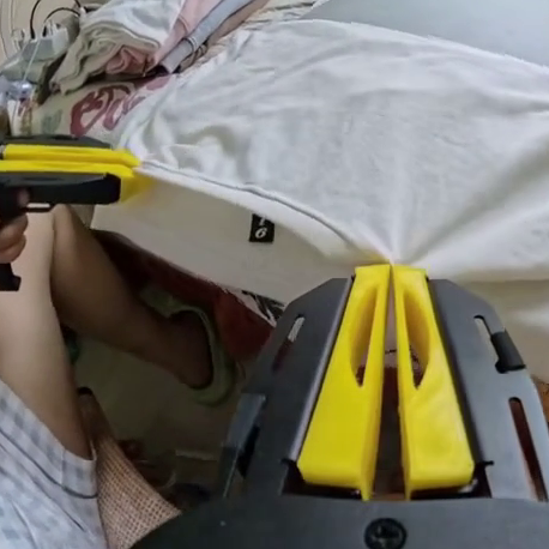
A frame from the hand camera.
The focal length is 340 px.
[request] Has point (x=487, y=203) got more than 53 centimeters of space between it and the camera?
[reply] nope
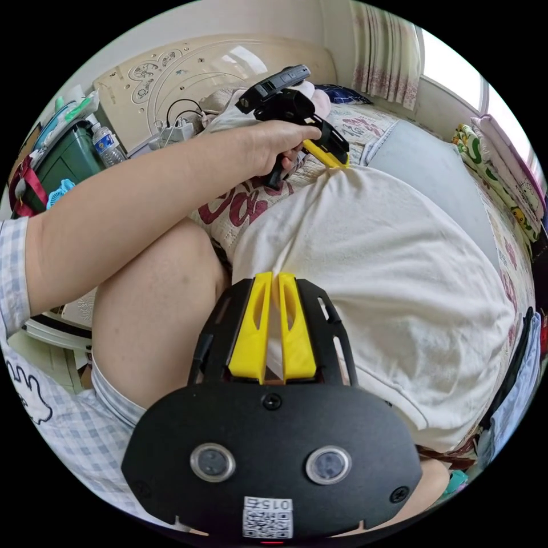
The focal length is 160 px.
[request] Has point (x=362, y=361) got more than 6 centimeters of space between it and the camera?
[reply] yep
